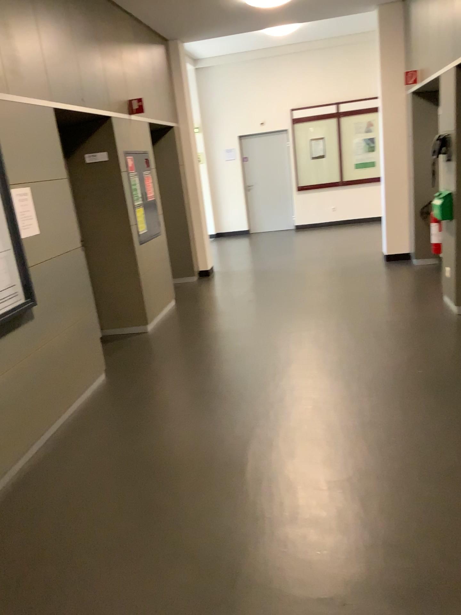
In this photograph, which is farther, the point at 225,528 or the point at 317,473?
the point at 317,473

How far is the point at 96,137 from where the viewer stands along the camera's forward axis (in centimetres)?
475

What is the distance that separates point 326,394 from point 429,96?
127 inches

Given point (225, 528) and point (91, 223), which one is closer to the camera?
point (225, 528)

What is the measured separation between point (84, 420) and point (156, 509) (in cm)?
121

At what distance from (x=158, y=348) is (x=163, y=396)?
98 cm

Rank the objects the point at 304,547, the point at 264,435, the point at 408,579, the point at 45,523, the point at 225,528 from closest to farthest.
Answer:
the point at 408,579, the point at 304,547, the point at 225,528, the point at 45,523, the point at 264,435

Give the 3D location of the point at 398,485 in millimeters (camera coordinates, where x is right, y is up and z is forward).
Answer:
(811, -885, 2445)

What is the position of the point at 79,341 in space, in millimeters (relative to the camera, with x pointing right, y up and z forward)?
(-1129, -304, 3832)

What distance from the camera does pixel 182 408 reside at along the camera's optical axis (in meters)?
3.48

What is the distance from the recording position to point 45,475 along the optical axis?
2.86 m

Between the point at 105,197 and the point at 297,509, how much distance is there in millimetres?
3523

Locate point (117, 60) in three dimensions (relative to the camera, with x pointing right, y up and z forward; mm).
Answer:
(-1074, 2312, 4898)

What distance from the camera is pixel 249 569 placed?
6.70ft

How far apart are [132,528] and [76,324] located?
184 centimetres

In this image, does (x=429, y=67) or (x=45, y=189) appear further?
(x=429, y=67)

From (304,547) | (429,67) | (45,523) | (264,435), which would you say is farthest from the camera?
(429,67)

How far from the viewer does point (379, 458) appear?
2.67 m

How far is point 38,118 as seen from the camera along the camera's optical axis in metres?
3.42

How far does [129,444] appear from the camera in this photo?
3.09 m

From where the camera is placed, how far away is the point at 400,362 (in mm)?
3766

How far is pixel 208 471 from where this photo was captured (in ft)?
8.98

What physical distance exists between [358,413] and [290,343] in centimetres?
131
